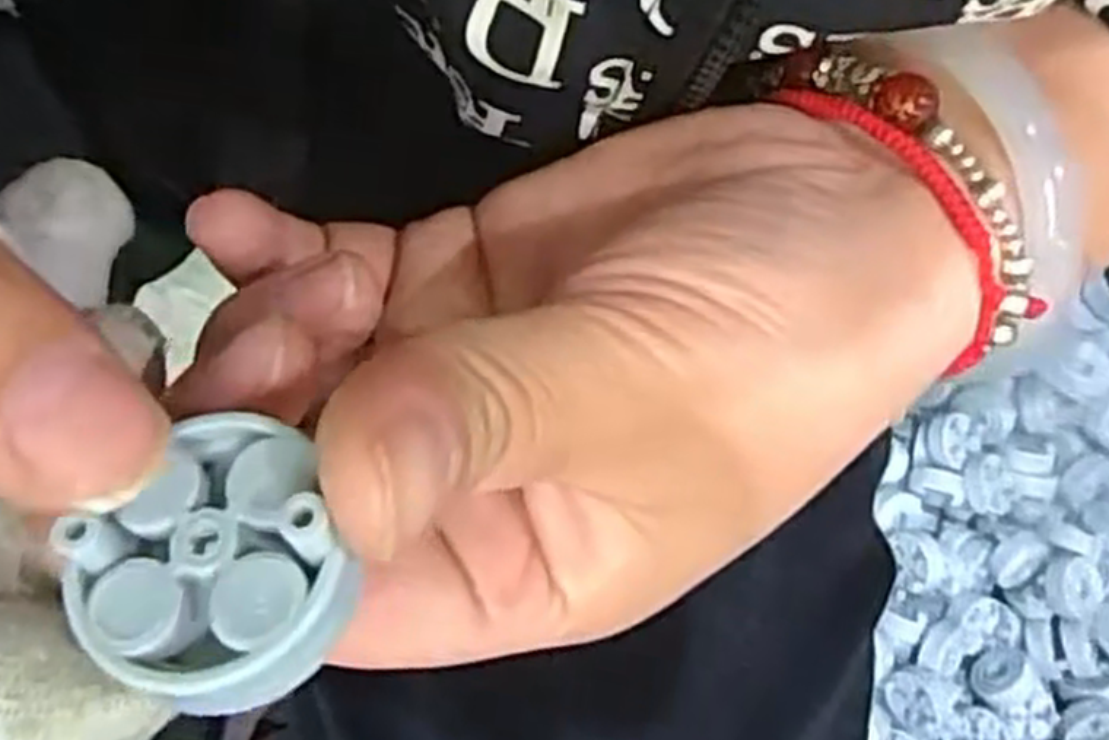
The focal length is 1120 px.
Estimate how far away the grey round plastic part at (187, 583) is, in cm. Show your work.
Opposite edges: (58, 577), (360, 577)
Actual size: about 3.1 cm
Apparent size = 360 - 58 = 302 px
Distance from the camera = focal length * actual size / apparent size = 1120 * 3.1 / 302 = 11.5 cm
